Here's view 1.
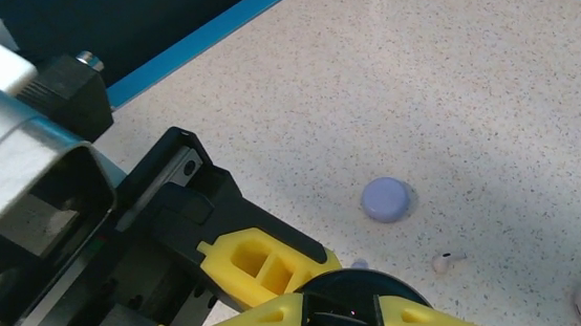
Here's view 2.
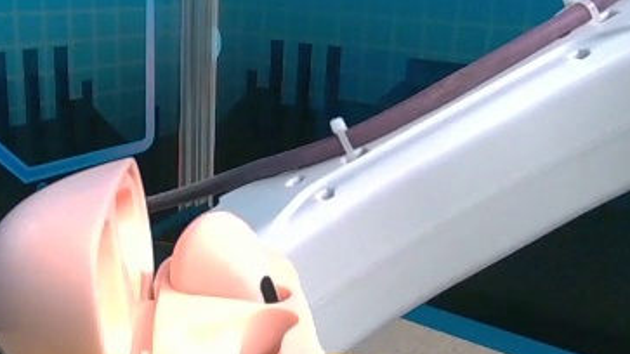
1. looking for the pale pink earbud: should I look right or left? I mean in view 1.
right
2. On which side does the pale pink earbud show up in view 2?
left
